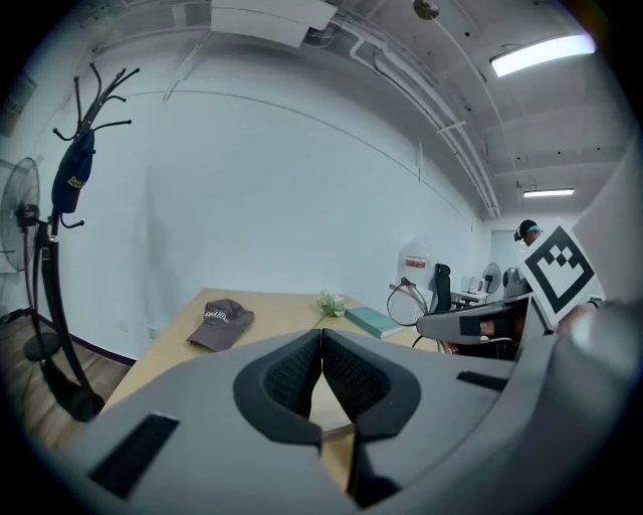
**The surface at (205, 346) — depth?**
353 mm or so.

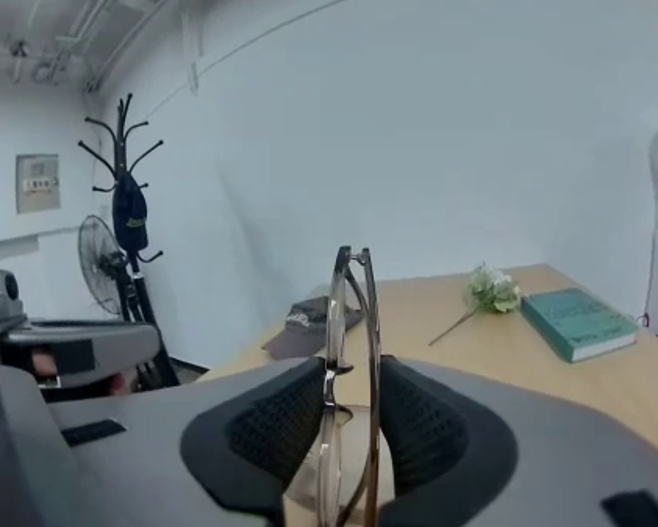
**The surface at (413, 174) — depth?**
981 mm or so.

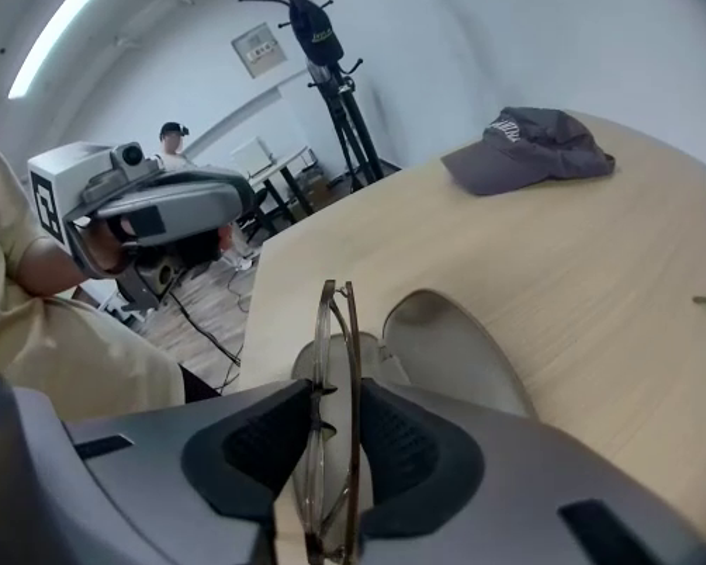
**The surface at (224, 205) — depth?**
109 mm or so.

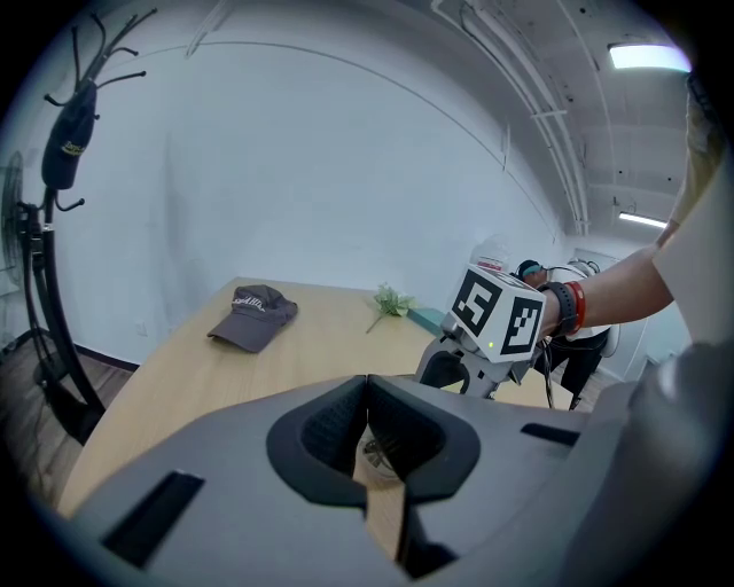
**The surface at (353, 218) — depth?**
1001 mm or so.

